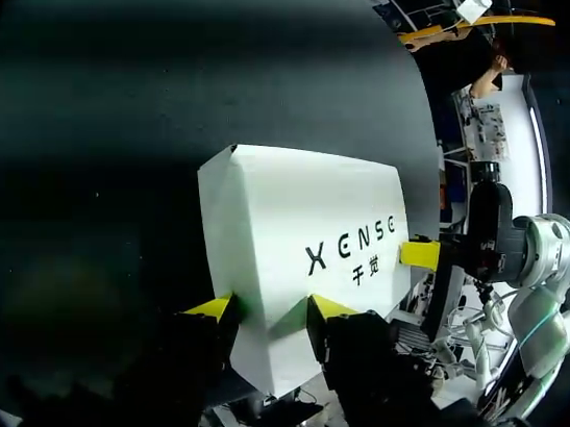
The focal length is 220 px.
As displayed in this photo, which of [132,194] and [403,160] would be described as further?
[403,160]

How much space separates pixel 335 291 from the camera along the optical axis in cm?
12.2

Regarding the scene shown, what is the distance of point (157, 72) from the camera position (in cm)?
10.1

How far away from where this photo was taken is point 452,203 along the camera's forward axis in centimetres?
340.2

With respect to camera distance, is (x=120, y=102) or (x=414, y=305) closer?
(x=120, y=102)

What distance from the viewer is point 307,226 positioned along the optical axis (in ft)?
0.36

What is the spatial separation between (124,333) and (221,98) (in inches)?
6.52

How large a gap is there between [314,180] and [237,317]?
83 mm

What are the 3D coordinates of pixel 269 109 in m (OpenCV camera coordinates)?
(-0.011, -0.080, 0.156)

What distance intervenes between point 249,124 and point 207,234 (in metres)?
0.08

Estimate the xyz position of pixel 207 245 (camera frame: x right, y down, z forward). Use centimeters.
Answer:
(-4.3, 1.8, 11.8)

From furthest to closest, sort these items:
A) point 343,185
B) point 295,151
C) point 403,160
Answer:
point 403,160, point 343,185, point 295,151

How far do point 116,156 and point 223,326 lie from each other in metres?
0.10

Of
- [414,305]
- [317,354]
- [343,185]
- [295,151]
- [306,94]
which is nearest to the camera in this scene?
[317,354]

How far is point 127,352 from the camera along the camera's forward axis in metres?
0.09

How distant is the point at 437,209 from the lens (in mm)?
509

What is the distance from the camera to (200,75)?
0.12 meters

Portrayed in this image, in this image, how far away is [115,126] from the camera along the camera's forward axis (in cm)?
8.9

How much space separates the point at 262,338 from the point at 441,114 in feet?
15.10

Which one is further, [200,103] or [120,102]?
[200,103]

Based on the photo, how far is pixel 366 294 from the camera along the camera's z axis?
0.15 metres

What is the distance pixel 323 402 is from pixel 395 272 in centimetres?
231.3

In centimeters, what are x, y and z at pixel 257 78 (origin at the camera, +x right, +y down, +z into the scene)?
(-2.0, -10.6, 14.8)
